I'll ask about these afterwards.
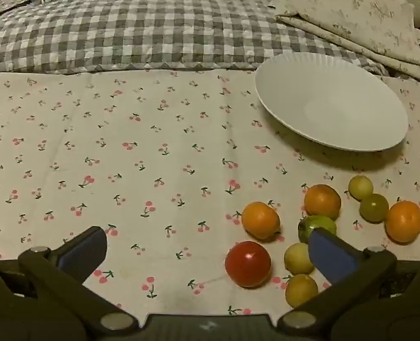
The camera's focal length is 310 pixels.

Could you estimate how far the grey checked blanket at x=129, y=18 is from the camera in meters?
0.443 m.
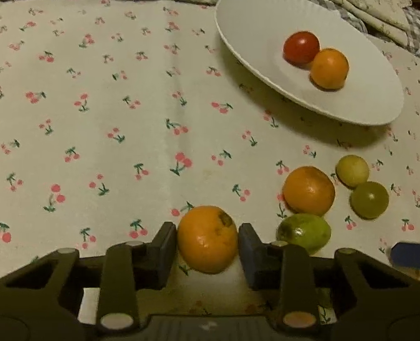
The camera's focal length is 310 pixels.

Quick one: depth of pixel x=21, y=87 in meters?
0.210 m.
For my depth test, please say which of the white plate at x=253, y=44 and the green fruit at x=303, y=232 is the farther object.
The white plate.
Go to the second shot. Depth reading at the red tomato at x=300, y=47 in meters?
0.284 m.
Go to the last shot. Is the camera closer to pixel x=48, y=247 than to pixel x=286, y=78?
Yes.
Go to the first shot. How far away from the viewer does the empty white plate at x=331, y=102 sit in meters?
0.415 m.
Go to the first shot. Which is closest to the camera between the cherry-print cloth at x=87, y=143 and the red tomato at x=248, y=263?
The red tomato.
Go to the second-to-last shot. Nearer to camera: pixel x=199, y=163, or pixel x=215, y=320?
Pixel x=215, y=320.
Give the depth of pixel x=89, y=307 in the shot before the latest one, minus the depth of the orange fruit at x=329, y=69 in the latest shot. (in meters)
-0.207 m.
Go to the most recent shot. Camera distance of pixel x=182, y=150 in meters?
0.216 m.
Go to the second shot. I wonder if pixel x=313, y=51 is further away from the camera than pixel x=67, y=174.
Yes.
